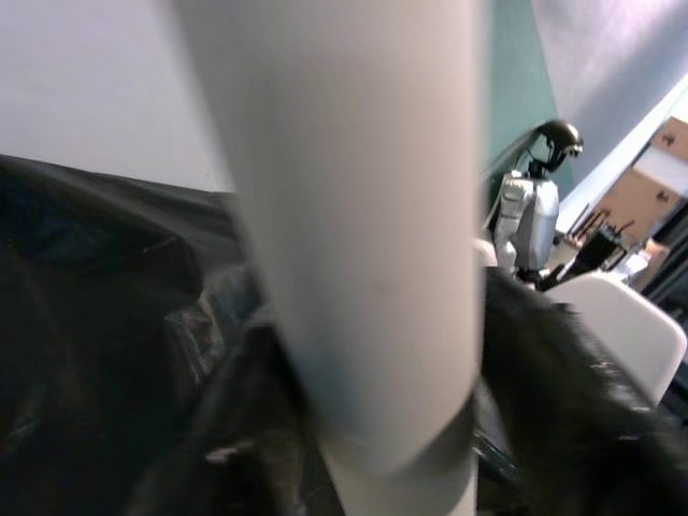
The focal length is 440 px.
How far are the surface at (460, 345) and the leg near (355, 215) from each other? approx. 2.7 centimeters
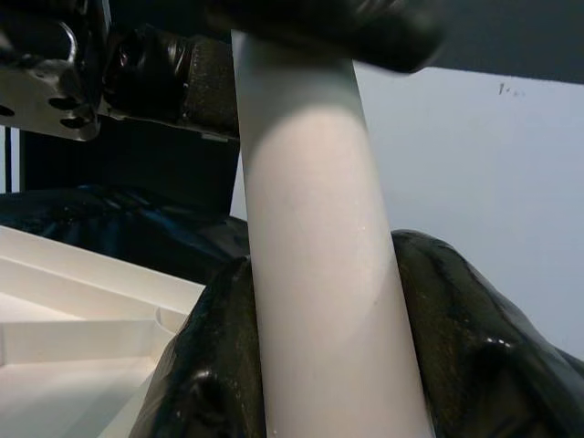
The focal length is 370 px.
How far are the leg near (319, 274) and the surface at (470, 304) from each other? approx. 2.7 centimeters
